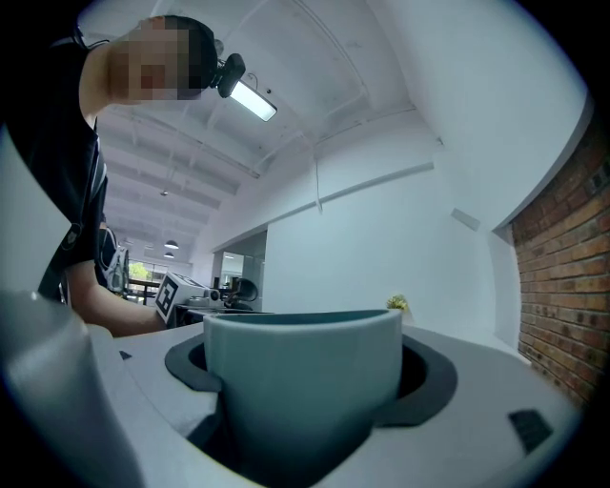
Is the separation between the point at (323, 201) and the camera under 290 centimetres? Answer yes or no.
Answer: yes
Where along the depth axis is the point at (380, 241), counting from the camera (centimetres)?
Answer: approx. 117.6 centimetres
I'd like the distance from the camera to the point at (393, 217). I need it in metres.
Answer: approx. 1.145 metres
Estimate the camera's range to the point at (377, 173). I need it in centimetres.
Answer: approx. 124.7 centimetres
